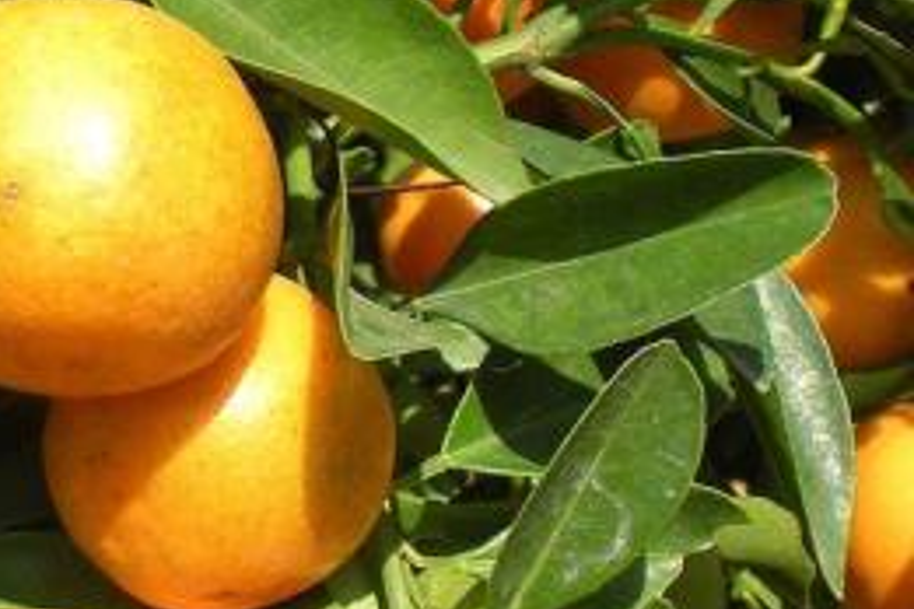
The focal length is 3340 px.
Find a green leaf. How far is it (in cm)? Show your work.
Pixel: (632, 246)
Endpoints: (421, 306), (831, 190)
Size in the image = √((831 − 421)² + (306 − 190)²) = 426 px
Physical size ≈ 5.4 cm
Distance from the camera = focal length × physical size ÷ size in the image = 3340 × 5.4 ÷ 426 = 42.3 cm
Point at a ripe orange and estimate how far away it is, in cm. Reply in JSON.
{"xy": [75, 197], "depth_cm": 38.9}
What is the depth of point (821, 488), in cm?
46.1
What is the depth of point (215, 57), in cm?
40.3
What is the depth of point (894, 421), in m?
0.512
